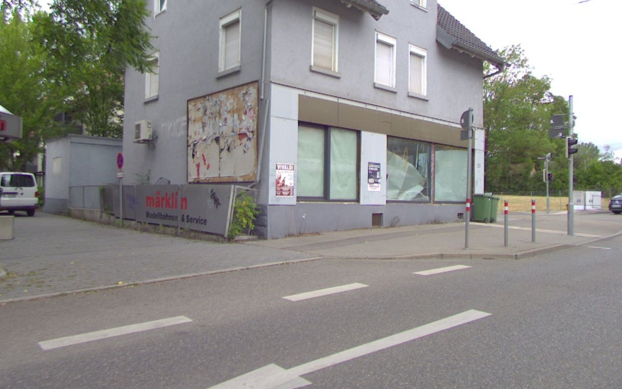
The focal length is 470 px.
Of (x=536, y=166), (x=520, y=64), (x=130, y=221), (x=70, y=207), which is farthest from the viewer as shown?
(x=536, y=166)

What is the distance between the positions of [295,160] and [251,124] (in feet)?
4.79

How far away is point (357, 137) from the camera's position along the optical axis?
1447 cm

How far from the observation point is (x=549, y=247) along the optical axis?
38.2 feet

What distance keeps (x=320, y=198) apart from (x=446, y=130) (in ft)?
21.6

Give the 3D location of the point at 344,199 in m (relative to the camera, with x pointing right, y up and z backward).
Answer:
(0.94, -0.13, -13.97)

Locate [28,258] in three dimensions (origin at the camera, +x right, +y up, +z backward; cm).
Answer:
(-561, -123, -893)

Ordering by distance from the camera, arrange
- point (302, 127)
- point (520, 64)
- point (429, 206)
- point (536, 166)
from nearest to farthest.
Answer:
point (302, 127) → point (429, 206) → point (520, 64) → point (536, 166)

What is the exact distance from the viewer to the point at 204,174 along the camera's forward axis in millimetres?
14004

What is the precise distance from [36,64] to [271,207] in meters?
6.21

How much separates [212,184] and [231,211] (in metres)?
1.10

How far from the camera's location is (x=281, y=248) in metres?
10.4

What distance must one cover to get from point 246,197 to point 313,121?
9.63 ft

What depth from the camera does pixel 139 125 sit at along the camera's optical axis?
16.3 m

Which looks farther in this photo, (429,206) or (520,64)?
(520,64)

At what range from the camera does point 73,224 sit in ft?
54.5

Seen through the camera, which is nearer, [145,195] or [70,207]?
[145,195]

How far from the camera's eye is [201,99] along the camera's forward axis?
46.2 ft

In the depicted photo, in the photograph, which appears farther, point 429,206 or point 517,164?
point 517,164

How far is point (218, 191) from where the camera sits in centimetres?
1194

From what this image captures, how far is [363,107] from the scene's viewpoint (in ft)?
47.3

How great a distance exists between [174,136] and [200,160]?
1.98m

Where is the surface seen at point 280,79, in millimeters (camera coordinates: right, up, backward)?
(-804, 2863, -12093)
